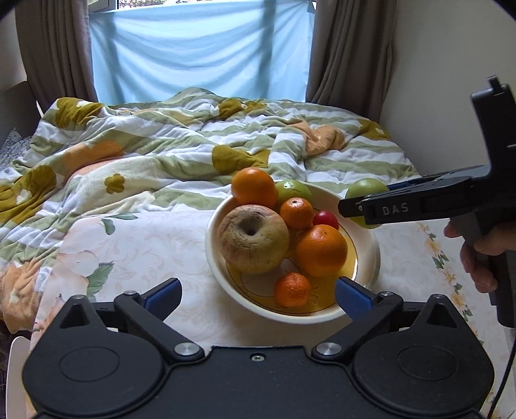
How much is the width of the wrinkled tan apple (cm)?
6.7
Between the floral cloth at pixel (144, 244) and the wrinkled tan apple at pixel (253, 238), what's the distance (cm)?
15.0
